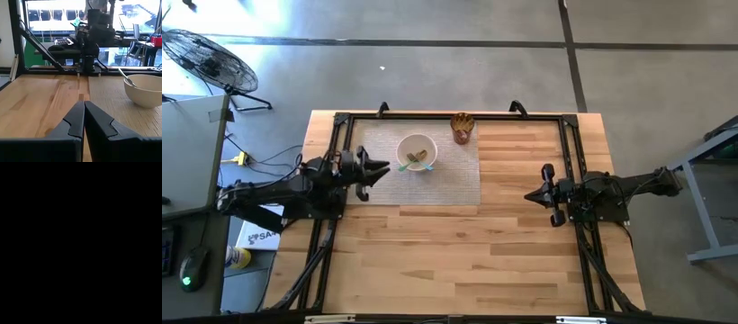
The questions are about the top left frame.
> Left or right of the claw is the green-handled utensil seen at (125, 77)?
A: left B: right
B
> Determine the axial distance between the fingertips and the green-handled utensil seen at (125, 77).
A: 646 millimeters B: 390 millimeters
B
